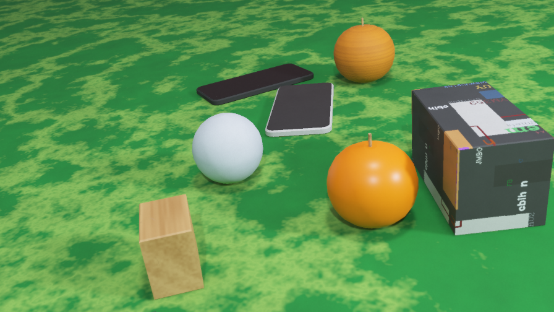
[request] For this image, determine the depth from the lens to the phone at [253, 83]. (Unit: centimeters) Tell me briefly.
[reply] 75.1 centimeters.
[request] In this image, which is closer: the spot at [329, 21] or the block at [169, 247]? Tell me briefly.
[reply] I'd say the block at [169, 247].
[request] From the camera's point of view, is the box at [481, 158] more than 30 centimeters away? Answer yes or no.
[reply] yes
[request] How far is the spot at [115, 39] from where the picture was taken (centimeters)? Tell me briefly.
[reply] 115.7 centimeters.
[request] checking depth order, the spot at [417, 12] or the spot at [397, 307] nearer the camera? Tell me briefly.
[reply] The spot at [397, 307] is closer.
